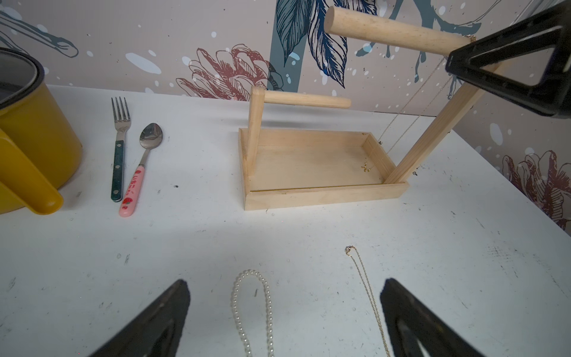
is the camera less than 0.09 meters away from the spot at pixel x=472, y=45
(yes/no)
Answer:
no
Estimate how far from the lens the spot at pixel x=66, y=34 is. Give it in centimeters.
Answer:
approx. 38.3 centimeters
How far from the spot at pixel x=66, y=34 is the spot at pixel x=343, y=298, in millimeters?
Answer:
approx. 649 millimeters
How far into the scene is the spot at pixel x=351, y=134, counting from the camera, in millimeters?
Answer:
approx. 450 millimeters
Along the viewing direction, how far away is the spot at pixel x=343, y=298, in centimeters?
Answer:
approx. 25.9 centimeters
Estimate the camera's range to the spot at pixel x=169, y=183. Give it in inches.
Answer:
approx. 12.5 inches
